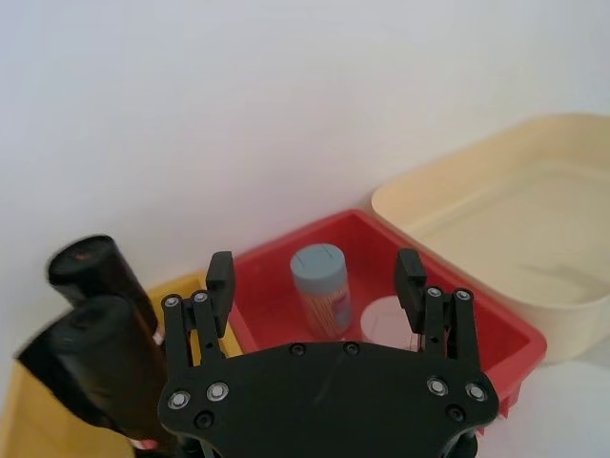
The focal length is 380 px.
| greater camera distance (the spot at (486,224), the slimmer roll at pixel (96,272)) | the spot at (486,224) |
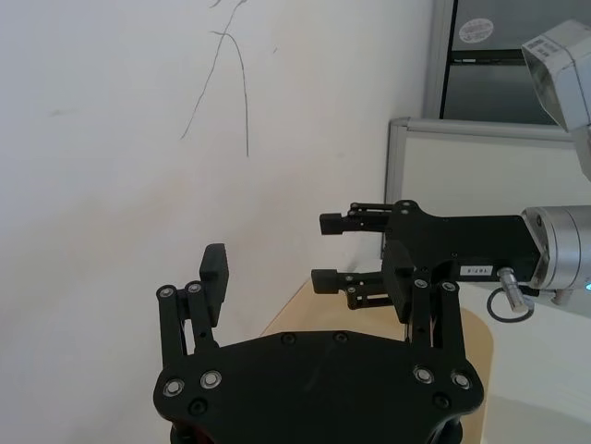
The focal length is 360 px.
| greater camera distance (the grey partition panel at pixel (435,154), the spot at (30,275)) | the grey partition panel at pixel (435,154) |
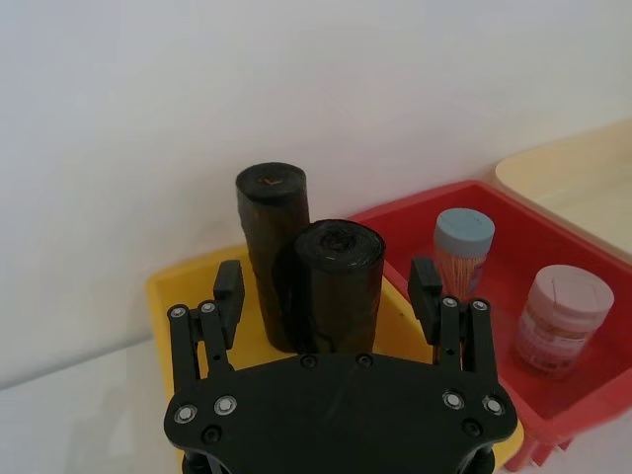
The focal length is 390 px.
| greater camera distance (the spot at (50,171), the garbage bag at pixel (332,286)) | the spot at (50,171) |
